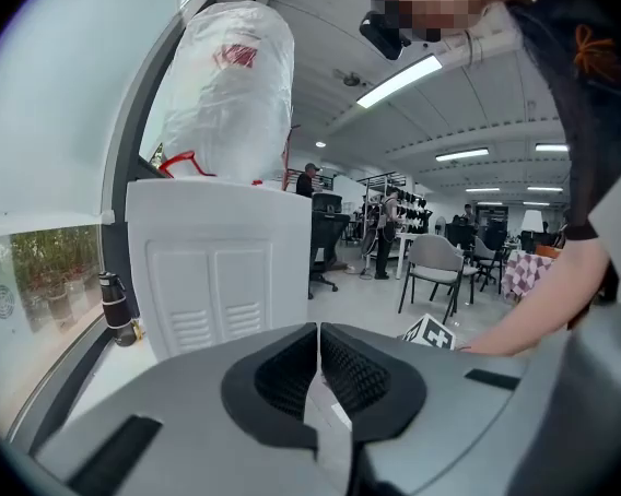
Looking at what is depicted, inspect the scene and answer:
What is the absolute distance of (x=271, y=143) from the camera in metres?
0.29

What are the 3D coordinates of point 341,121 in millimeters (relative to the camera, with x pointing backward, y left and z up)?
(-2498, -552, 2280)

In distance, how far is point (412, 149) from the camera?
3067mm

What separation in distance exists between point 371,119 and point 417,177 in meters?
2.91

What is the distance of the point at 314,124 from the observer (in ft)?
9.11

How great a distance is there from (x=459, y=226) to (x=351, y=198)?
2820 mm

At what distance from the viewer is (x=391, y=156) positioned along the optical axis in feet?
11.66

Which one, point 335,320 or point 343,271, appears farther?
point 343,271

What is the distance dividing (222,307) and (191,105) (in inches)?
12.97

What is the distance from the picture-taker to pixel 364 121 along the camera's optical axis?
2.54 m

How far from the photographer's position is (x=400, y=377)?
0.05m

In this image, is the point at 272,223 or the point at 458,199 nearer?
the point at 272,223

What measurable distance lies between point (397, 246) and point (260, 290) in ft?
13.75

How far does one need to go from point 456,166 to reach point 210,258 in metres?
5.66

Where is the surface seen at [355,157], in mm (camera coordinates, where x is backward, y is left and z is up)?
(-4006, -1216, 2432)

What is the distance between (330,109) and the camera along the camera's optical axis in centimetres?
232.7

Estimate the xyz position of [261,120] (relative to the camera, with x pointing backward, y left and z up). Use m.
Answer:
(-0.248, 0.090, 0.230)

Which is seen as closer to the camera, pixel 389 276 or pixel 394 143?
pixel 389 276

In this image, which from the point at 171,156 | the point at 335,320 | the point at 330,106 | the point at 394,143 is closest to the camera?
the point at 171,156

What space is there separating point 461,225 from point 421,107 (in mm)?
2153

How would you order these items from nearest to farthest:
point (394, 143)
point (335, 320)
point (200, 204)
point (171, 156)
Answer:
1. point (200, 204)
2. point (171, 156)
3. point (335, 320)
4. point (394, 143)

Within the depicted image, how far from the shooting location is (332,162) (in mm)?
4324

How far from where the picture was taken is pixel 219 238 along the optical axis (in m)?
0.21
